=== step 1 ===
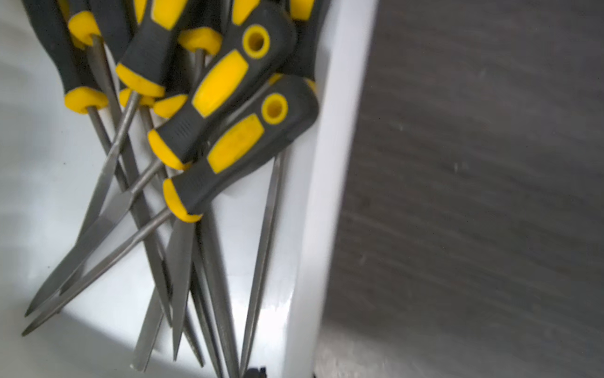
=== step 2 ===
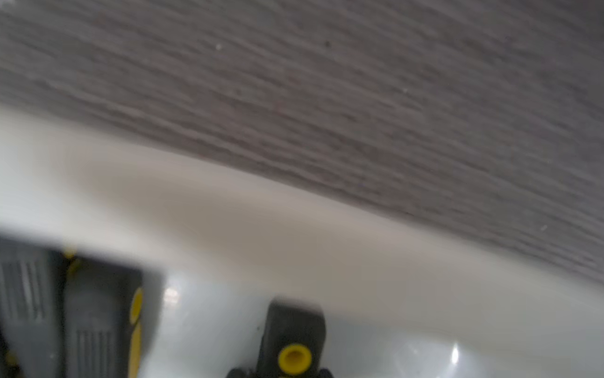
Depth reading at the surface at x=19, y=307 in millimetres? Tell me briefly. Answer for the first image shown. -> Maybe 138 mm.
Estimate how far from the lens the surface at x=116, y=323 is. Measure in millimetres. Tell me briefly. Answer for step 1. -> Roughly 137 mm.
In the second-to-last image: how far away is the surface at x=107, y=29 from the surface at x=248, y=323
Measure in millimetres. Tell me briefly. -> They're about 117 mm apart.
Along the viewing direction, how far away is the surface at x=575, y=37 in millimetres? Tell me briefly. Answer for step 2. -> The depth is 83 mm.
